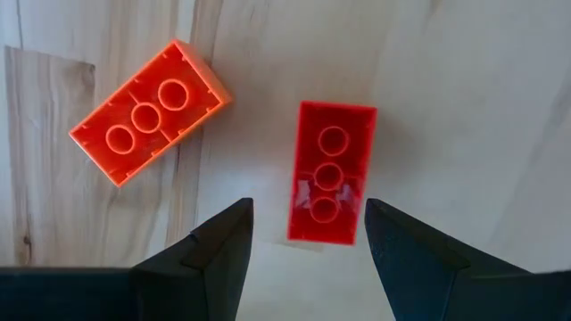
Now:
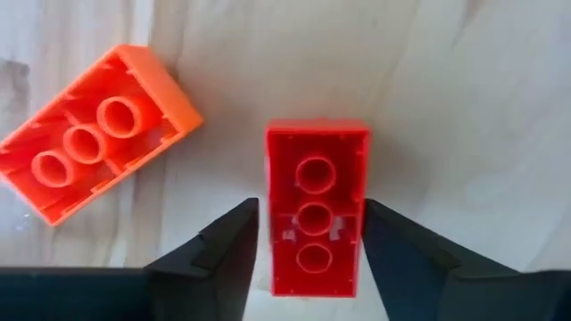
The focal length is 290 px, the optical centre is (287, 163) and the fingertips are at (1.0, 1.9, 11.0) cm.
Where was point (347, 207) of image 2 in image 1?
[354, 171]
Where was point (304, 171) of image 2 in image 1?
[324, 137]
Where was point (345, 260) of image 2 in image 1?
[348, 214]
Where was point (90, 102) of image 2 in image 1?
[150, 85]
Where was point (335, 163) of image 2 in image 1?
[348, 133]
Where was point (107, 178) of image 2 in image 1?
[162, 145]
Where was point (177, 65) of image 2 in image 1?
[212, 58]
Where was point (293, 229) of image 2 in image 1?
[308, 186]
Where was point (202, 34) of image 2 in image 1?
[230, 34]
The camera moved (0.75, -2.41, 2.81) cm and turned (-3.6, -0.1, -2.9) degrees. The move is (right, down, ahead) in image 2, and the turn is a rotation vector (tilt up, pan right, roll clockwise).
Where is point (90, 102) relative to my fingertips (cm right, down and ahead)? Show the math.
Match in image 1: (150, 85)
Lens distortion: small
With the camera's turn undone = (150, 85) rotated by (3.6, 0.1, 2.9) degrees = (153, 58)
Shift in x = 153 − 90 = 63 px
Pixels from centre = 153 − 287 = -134 px
Depth = (focal length × move right − pixels from centre × move ahead) ÷ shift = (290 × 0.75 − (-134) × 2.81) ÷ 63 = (217.5 − (-376.54)) ÷ 63 = 594.04 ÷ 63 = 9.4 cm
Right of the camera = (x − centre x) × depth ÷ focal length = (90 − 287) × 9.4 ÷ 290 = -6.4 cm
Down from the camera = (y − centre y) × depth ÷ focal length = (102 − 163) × 9.4 ÷ 290 = -2.0 cm
From the fingertips = (right, down, depth) − fingertips = (-6.4, -2.0, 9.4) − (1.0, 1.9, 11.0) = (-7.4, -3.9, -1.6) cm
Would closing now pinch that exact spot? no
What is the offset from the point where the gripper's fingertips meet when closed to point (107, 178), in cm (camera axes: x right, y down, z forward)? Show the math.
Match in image 1: (162, 145)
Lens distortion: small
With the camera's turn undone = (162, 145) rotated by (3.6, 0.1, 2.9) degrees = (163, 120)
Shift in y = 120 − 178 = -58 px
Pixels from centre = 120 − 163 = -43 px
Depth = (focal length × move down − pixels from centre × move ahead) ÷ shift = (290 × (-2.41) − (-43) × 2.81) ÷ (-58) = (-698.9 − (-120.83)) ÷ (-58) = -578.07 ÷ (-58) = 10.0 cm
Right of the camera = (x − centre x) × depth ÷ focal length = (107 − 287) × 10.0 ÷ 290 = -6.2 cm
Down from the camera = (y − centre y) × depth ÷ focal length = (178 − 163) × 10.0 ÷ 290 = 0.5 cm
From the fingertips = (right, down, depth) − fingertips = (-6.2, 0.5, 10.0) − (1.0, 1.9, 11.0) = (-7.2, -1.4, -1.0) cm
Would closing now pinch that exact spot? no
